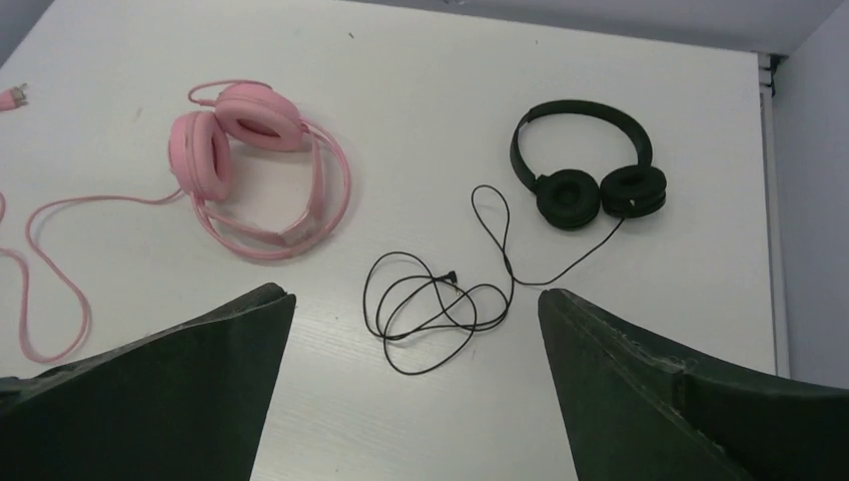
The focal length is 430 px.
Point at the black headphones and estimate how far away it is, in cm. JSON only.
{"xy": [629, 194], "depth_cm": 46.1}
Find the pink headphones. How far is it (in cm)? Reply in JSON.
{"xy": [254, 115], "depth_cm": 48.8}
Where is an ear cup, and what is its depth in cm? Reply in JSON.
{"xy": [567, 189], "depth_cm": 49.4}
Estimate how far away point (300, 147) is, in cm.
57.3
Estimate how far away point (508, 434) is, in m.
0.43
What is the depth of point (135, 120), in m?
0.61
